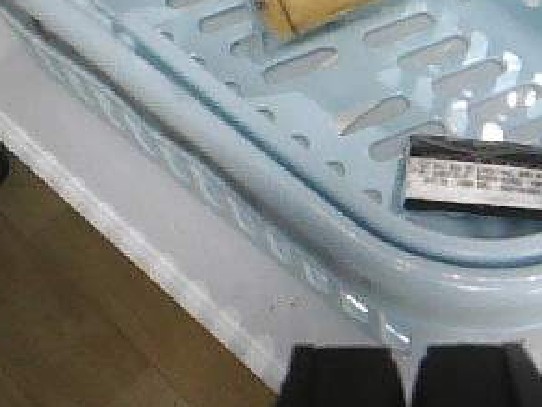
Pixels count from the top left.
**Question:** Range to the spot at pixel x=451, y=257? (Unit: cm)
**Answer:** ~20.4 cm

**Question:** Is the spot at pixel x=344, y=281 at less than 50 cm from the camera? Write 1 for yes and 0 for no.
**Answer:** 1

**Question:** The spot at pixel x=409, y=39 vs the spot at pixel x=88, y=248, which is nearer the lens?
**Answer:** the spot at pixel x=409, y=39

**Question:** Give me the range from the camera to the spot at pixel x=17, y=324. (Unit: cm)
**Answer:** ~125.9 cm

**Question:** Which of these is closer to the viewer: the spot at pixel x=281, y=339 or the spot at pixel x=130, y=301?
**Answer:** the spot at pixel x=281, y=339

